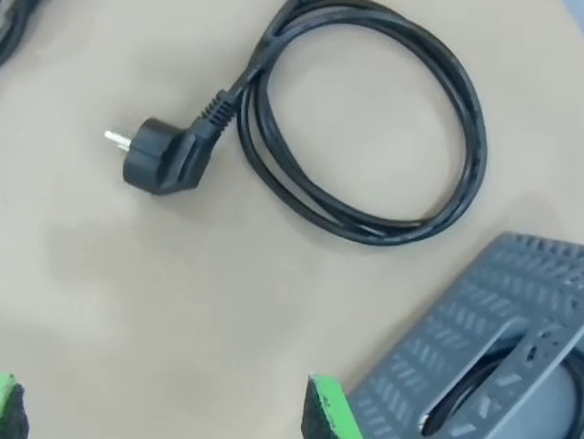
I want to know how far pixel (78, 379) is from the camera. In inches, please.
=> 11.4
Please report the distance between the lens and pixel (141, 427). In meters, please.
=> 0.303
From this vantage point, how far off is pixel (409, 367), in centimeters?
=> 30.4
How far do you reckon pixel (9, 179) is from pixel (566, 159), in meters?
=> 0.376
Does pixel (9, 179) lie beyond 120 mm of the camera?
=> Yes
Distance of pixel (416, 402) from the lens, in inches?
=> 10.8
